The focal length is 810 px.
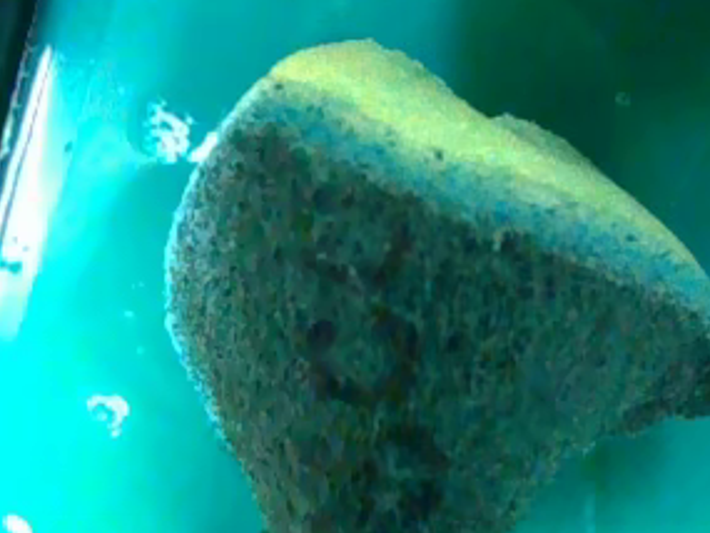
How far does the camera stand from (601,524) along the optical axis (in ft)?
0.49

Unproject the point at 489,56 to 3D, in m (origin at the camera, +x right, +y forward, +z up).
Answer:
(0.020, 0.120, 0.031)

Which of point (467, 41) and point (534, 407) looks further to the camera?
point (467, 41)

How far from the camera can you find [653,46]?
0.11 meters

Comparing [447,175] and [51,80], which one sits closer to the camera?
[447,175]

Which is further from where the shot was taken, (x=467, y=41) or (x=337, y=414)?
(x=467, y=41)

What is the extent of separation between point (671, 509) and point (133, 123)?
0.12 metres

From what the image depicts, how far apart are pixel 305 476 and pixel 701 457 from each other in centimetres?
9.5

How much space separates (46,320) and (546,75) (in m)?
0.11

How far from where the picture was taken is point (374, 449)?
2.70 inches

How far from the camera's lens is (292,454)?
0.232 feet

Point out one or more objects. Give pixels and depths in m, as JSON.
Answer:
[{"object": "sponge", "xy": [407, 302], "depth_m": 0.066}]

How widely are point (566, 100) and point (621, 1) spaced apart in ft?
0.05

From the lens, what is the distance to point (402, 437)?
0.07 m

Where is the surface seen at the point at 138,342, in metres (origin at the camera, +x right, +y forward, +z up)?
(-0.042, 0.158, -0.015)

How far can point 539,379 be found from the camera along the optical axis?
6.9cm

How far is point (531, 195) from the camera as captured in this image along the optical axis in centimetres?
6.9

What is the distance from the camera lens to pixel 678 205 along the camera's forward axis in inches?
4.83
